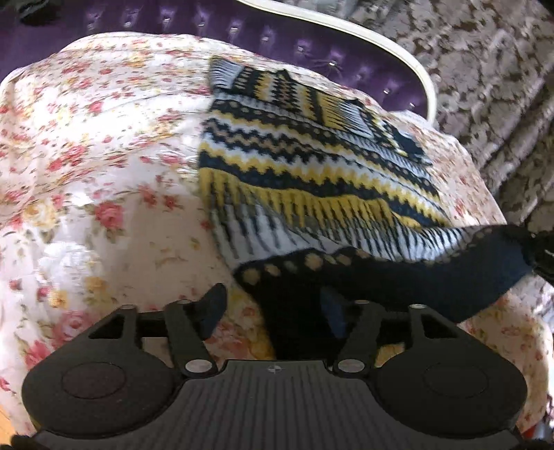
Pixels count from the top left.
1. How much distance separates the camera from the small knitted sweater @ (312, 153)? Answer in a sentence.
Its depth is about 0.266 m.
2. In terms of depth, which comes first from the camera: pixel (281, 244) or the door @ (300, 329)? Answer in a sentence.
There isn't a door in this view.
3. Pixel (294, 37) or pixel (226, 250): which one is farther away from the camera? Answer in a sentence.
Pixel (294, 37) is the more distant one.
